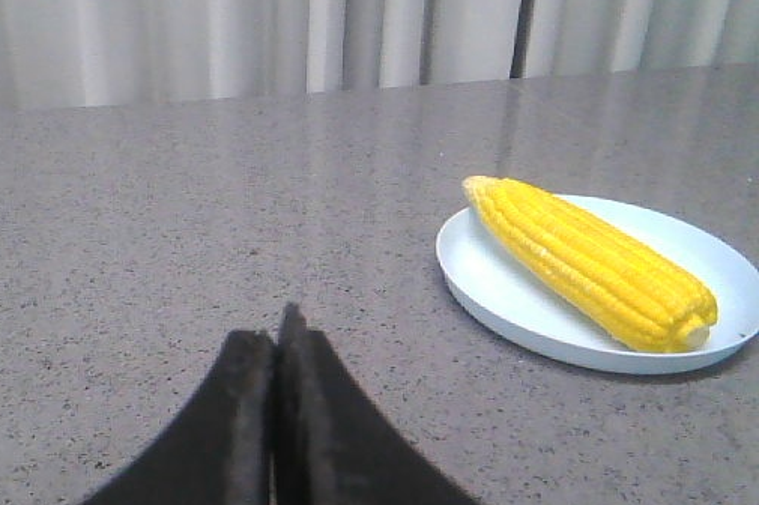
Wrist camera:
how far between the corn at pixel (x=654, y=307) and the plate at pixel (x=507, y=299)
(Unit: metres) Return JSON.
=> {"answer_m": 0.083}
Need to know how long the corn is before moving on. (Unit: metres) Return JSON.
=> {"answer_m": 0.173}
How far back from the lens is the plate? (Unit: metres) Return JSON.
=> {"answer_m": 0.433}
